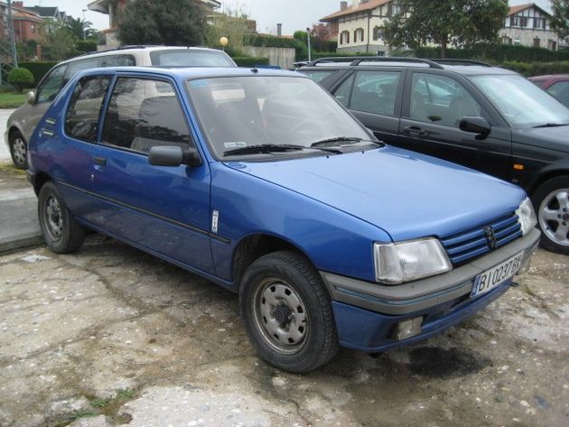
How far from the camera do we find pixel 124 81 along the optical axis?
14.6 ft

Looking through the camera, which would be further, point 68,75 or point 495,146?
point 68,75

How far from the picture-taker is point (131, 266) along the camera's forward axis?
16.5ft

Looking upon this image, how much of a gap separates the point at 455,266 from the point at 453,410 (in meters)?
0.74

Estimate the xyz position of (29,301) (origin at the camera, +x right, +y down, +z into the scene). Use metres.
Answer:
(-1.90, 0.66, 4.30)

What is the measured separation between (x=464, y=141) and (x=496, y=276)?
9.33ft

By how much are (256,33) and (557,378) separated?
4829 cm

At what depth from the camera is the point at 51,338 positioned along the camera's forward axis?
147 inches

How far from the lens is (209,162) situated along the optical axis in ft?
11.7

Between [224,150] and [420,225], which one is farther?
[224,150]

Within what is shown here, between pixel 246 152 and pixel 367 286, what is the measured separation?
132 cm

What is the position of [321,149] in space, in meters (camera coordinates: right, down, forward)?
(0.25, -0.43, 3.89)

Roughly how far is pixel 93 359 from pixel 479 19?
25748 millimetres

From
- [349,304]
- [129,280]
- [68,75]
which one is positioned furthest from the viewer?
[68,75]

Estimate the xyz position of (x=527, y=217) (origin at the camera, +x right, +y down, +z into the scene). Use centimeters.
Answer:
(154, 2, 367)

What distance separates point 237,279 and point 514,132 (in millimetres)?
3376

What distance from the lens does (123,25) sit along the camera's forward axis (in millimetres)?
32469

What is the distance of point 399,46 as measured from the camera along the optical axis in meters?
27.6

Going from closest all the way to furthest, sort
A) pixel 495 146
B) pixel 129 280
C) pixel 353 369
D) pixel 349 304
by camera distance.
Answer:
pixel 349 304, pixel 353 369, pixel 129 280, pixel 495 146

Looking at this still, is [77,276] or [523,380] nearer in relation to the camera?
[523,380]

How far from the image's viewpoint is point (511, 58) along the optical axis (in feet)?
143

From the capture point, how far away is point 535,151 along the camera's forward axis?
5.41 meters

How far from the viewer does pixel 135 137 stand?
421 centimetres
